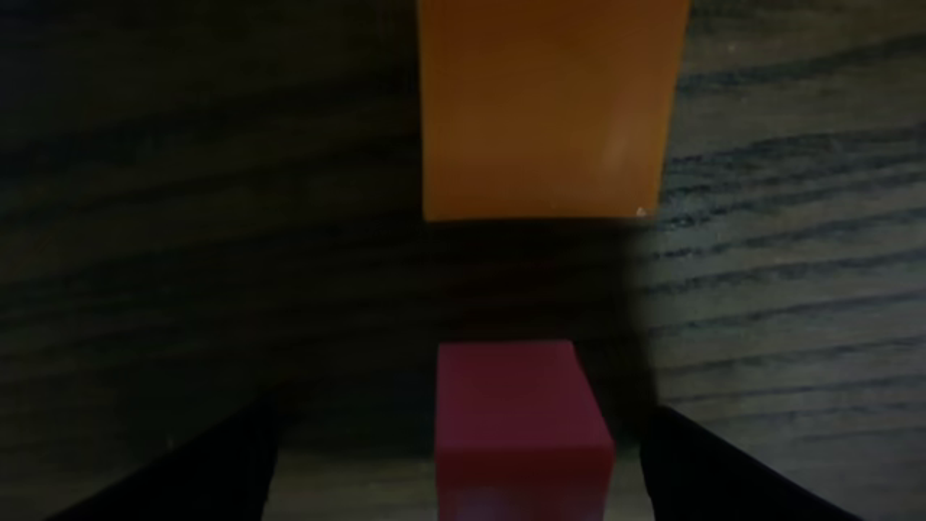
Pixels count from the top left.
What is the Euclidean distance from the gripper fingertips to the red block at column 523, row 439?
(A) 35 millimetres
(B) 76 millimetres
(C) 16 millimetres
A
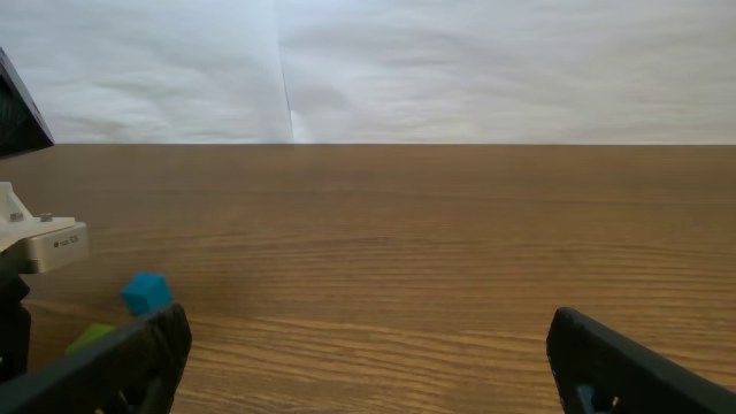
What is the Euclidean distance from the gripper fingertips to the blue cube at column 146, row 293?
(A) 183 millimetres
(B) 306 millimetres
B
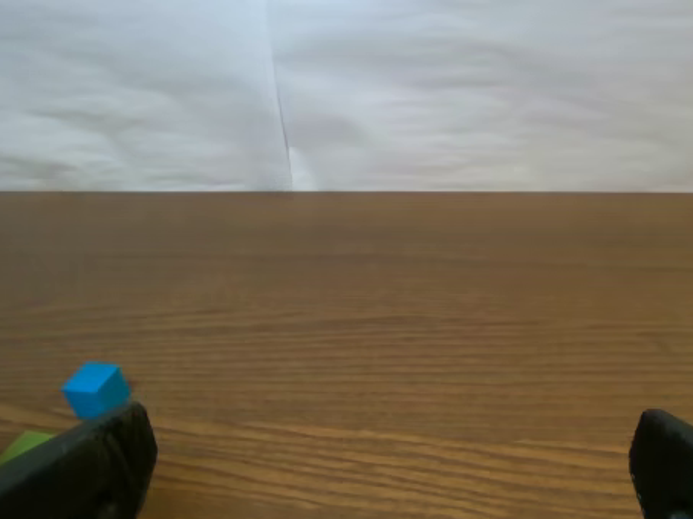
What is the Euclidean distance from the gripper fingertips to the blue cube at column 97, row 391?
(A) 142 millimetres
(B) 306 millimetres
B
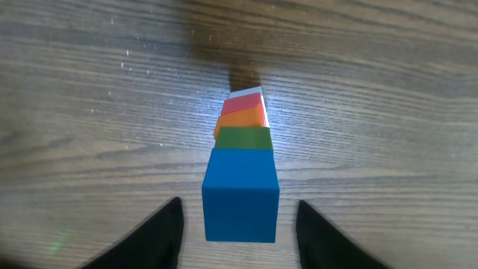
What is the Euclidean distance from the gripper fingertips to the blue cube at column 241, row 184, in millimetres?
25 millimetres
